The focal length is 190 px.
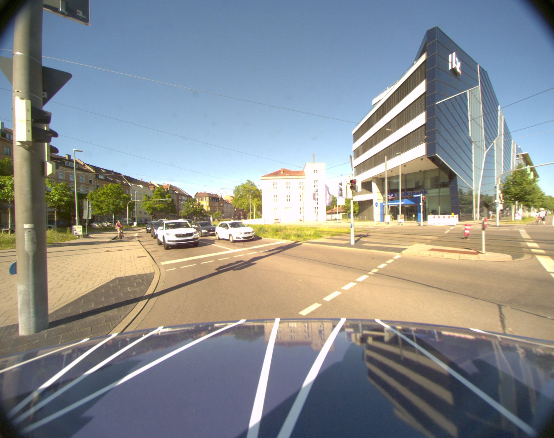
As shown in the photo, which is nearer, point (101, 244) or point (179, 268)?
point (179, 268)

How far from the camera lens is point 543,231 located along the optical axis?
13.1 m

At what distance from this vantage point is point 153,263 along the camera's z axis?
8232 millimetres

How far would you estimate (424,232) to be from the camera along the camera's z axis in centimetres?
1616

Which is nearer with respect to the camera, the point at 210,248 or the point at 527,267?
the point at 527,267

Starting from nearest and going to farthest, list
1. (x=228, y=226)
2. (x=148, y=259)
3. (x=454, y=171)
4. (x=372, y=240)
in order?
(x=148, y=259)
(x=372, y=240)
(x=228, y=226)
(x=454, y=171)

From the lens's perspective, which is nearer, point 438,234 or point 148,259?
point 148,259

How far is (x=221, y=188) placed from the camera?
3157 cm

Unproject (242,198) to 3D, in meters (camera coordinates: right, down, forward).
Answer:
(-14.84, -9.17, 79.94)

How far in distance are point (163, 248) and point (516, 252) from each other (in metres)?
16.9

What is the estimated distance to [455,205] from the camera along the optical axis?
26923mm

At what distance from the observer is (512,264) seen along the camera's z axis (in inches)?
219

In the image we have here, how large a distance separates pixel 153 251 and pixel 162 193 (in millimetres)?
62065

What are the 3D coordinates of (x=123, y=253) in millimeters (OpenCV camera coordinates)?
(-8179, 1708, 10258)

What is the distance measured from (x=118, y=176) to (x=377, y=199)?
84.7 metres

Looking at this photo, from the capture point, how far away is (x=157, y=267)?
7.46 metres

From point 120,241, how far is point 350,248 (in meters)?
19.3

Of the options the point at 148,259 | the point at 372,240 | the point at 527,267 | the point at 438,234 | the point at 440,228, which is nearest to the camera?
the point at 527,267

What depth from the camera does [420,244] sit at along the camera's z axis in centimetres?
963

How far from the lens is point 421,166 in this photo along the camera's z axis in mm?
28470

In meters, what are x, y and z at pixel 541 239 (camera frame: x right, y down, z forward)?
(13.64, 0.96, 10.09)

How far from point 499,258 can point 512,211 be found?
2919 centimetres

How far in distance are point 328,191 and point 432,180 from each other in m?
17.0
